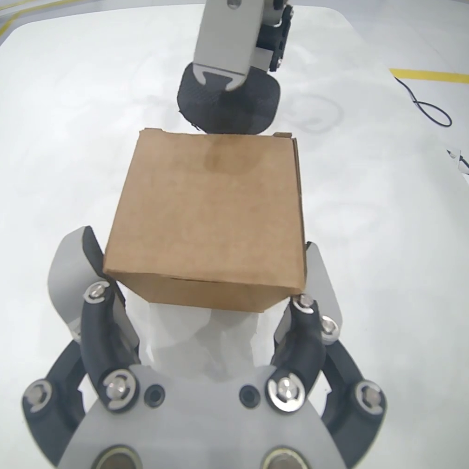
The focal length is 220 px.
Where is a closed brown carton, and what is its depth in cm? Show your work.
Pixel: (209, 213)
Edges: (114, 216), (303, 225)
Size in the image = √((303 − 114)² + (225 − 216)²) = 189 px
True size ≈ 8.0 cm
Distance from the camera = focal length × true size / size in the image = 220 × 8.0 / 189 = 9.3 cm
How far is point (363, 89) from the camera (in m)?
0.26
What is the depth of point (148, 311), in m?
0.16
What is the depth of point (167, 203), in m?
0.10
